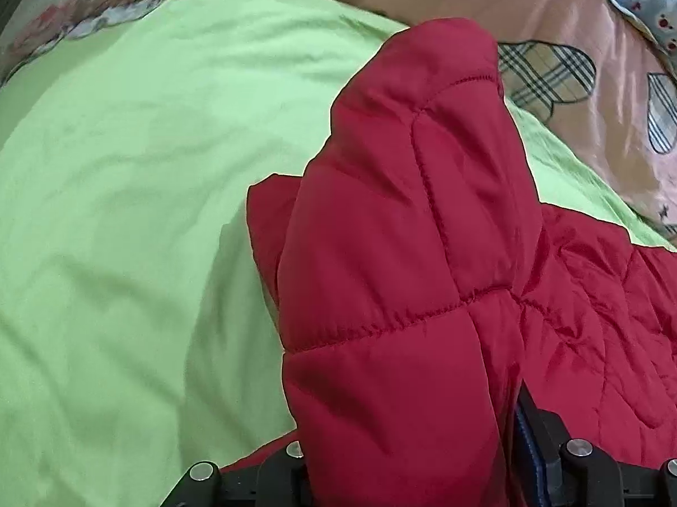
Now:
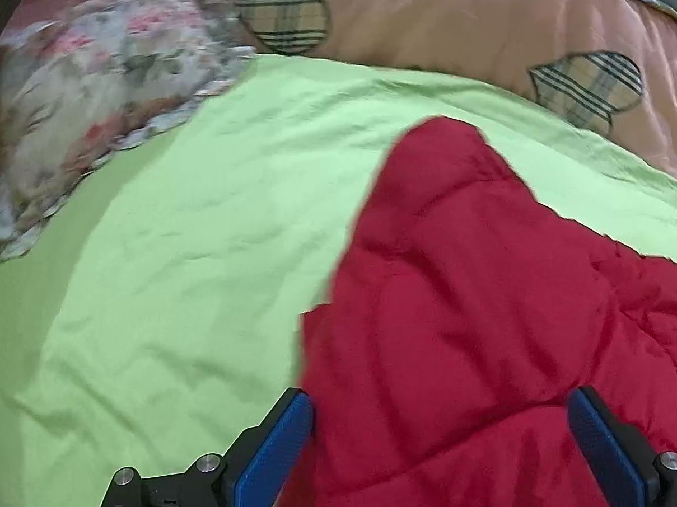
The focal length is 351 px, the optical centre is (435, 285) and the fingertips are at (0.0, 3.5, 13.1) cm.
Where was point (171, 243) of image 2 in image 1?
[95, 144]
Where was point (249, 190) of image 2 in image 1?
[187, 99]
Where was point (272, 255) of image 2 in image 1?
[201, 170]
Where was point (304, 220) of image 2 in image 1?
[239, 139]
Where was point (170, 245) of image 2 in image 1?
[94, 146]
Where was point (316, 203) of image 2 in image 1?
[253, 124]
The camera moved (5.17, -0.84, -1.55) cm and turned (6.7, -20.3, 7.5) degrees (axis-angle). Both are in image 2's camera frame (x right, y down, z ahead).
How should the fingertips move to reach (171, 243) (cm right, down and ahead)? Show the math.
In image 1: (95, 144)
Lens distortion: too large to triangulate
Depth ≈ 23.7 cm
Right of the camera ≈ -22.7 cm
Down from the camera ≈ -3.6 cm
Offset = (right, down, depth) − fingertips = (-22.7, -3.6, 23.7) − (0.0, 3.5, 13.1) = (-22.7, -7.1, 10.6) cm
Between the fingers? no
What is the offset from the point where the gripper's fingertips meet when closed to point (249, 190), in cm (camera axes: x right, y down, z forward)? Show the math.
In image 1: (187, 99)
Lens distortion: too large to triangulate
Depth ≈ 29.0 cm
Right of the camera ≈ -17.6 cm
Down from the camera ≈ -9.0 cm
Offset = (right, down, depth) − fingertips = (-17.6, -9.0, 29.0) − (0.0, 3.5, 13.1) = (-17.6, -12.5, 15.9) cm
Between the fingers? no
